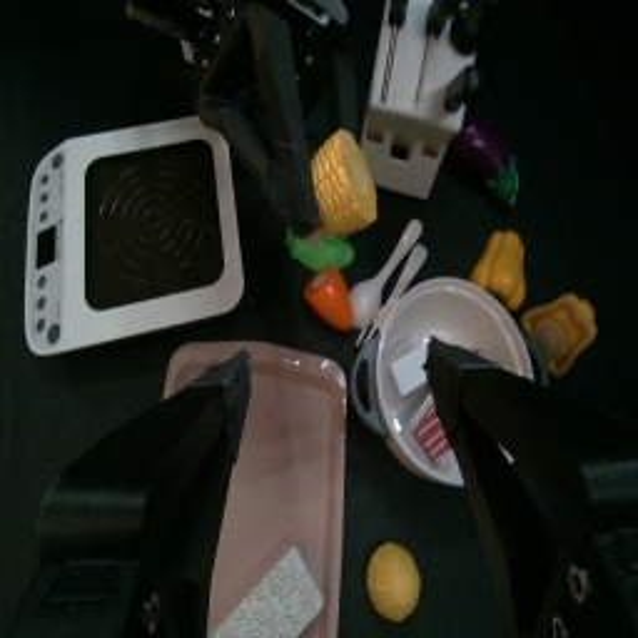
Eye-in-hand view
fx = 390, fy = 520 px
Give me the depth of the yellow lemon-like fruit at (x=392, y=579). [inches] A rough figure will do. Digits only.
11
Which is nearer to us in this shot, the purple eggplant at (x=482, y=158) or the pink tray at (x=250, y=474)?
pink tray
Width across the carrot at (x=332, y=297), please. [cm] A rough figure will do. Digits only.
3
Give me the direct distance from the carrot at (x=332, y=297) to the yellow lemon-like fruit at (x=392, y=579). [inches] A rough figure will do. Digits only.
6
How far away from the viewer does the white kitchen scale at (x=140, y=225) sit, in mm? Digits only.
329
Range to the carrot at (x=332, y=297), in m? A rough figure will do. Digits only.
0.32
